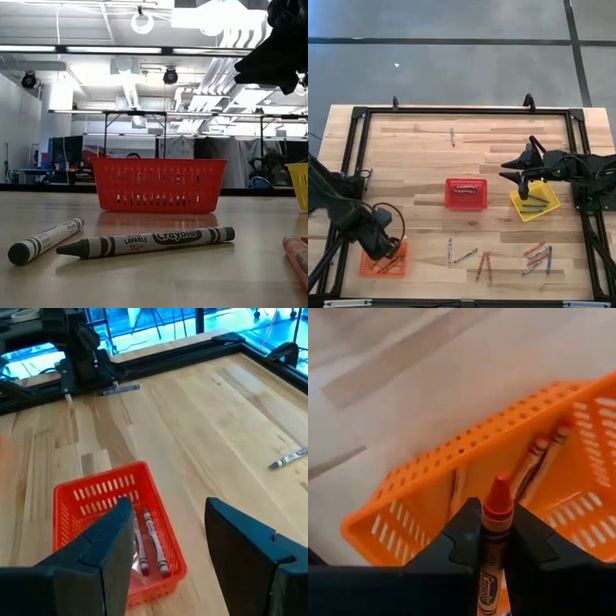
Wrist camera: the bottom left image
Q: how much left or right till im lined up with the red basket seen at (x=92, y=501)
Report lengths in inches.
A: 3.2 in to the left
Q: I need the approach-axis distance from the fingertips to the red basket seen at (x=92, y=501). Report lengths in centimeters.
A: Roughly 20.8 cm
